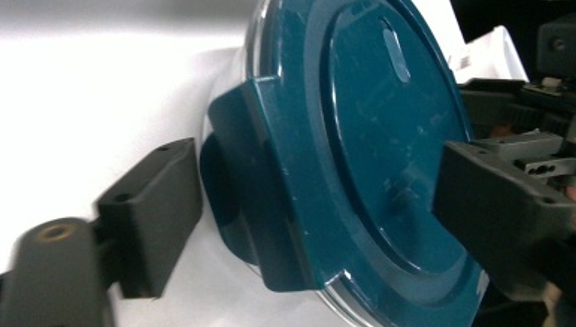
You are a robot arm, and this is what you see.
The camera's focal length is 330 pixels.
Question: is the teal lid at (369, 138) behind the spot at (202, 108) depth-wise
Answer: No.

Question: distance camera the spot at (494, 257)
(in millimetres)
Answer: Roughly 74 millimetres.

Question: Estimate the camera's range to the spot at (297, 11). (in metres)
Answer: Roughly 0.080 metres.

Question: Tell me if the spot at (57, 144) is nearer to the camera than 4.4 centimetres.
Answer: No.

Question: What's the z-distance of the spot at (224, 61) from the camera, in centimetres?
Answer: Roughly 15.6 centimetres.

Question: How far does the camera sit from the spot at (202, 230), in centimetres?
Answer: Roughly 12.7 centimetres.

